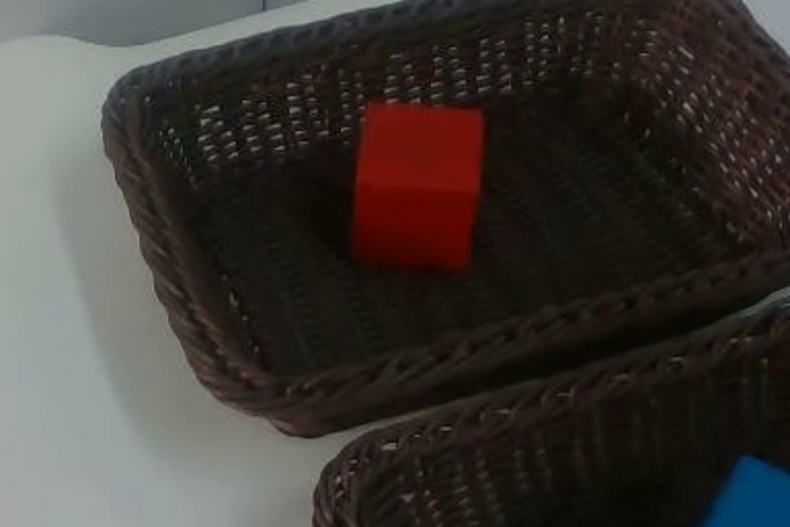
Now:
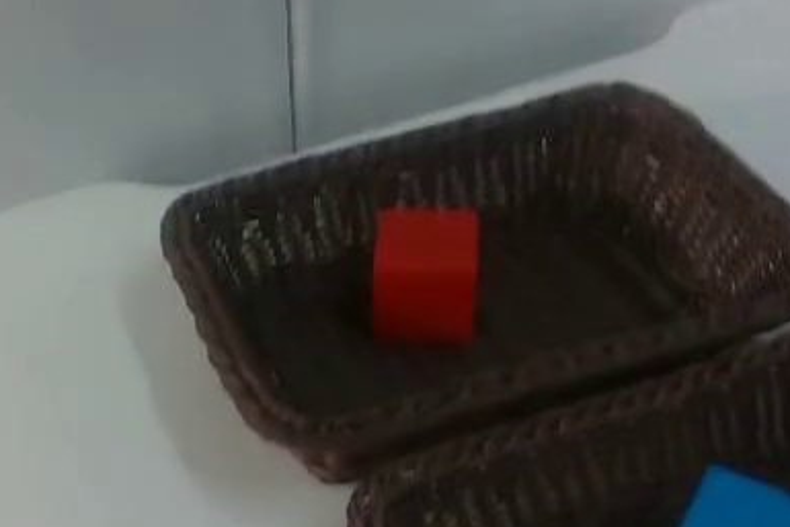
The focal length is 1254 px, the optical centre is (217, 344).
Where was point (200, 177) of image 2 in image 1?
[152, 38]
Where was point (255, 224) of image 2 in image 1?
[216, 111]
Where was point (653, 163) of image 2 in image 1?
[687, 53]
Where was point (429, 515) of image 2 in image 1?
[409, 496]
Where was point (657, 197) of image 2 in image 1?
[688, 95]
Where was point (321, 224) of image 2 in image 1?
[294, 113]
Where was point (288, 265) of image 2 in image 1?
[253, 161]
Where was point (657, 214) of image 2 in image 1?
[686, 115]
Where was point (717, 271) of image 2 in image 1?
[751, 192]
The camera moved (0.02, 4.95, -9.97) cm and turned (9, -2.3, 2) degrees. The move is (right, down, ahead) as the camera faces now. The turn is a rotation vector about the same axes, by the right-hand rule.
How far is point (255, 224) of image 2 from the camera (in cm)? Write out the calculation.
Match in image 1: (216, 111)
Lens distortion: small
Without the rotation = (216, 111) rotated by (-9, 2.3, -2) degrees = (261, 310)
Disparity in y = 310 − 224 = 86 px
Pixels from centre = 310 − 344 = -34 px
Depth = (focal length × move down − pixels from centre × move ahead) / disparity = (1254 × 4.95 − (-34) × (-9.97)) / 86 = (6207.3 − 338.98) / 86 = 5868.32 / 86 = 68.2 cm
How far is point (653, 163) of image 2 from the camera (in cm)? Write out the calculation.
Match in image 1: (687, 53)
Lens distortion: small
Without the rotation = (687, 53) rotated by (-9, 2.3, -2) degrees = (726, 235)
Disparity in x = 726 − 653 = 73 px
Pixels from centre = 726 − 217 = 509 px
Depth = (focal length × move right − pixels from centre × move ahead) / disparity = (1254 × 0.02 − 509 × (-9.97)) / 73 = (25.08 − (-5074.73)) / 73 = 5099.81 / 73 = 69.9 cm
